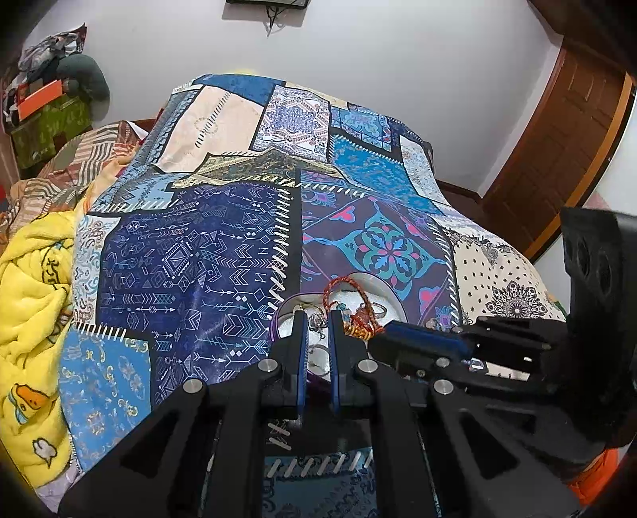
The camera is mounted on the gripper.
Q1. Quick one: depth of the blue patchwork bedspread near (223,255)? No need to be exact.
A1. It's about 19 cm away.

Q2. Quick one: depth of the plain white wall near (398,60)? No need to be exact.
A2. It's about 101 cm away.

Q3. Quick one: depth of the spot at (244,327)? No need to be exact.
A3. It's about 16 cm away.

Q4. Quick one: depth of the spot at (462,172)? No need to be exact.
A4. It's about 174 cm away.

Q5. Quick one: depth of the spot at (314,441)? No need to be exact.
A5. It's about 12 cm away.

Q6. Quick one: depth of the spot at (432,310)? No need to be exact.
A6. It's about 24 cm away.

